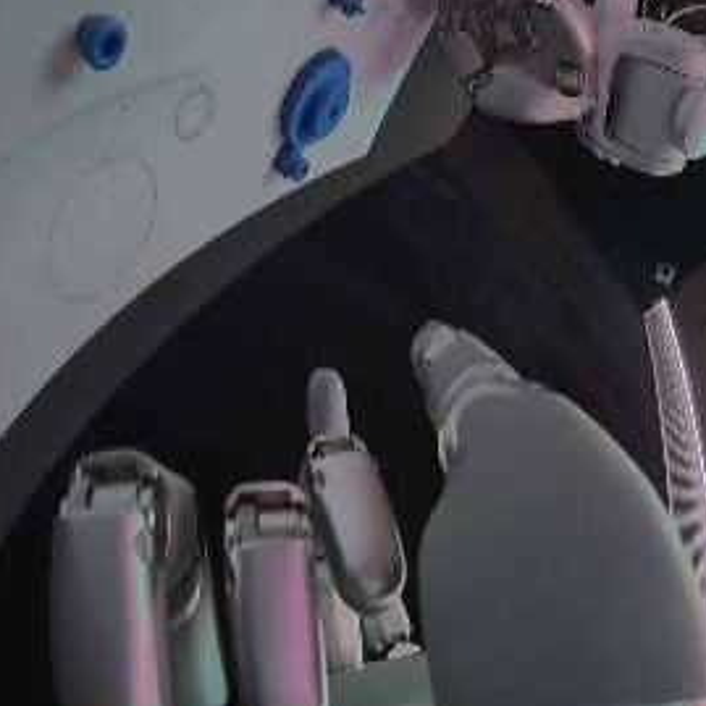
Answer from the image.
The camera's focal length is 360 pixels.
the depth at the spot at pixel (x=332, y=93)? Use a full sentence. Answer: From the viewpoint of this photo, the spot at pixel (x=332, y=93) is 22.7 cm away.
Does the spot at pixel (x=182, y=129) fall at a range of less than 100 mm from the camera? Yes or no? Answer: No.
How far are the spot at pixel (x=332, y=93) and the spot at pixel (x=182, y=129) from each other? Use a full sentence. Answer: Measured point to point, the spot at pixel (x=332, y=93) and the spot at pixel (x=182, y=129) are 10.4 cm apart.
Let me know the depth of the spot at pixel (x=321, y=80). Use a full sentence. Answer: The z-distance from the camera to the spot at pixel (x=321, y=80) is 21.6 cm.
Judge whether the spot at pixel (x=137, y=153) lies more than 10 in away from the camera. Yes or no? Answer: No.
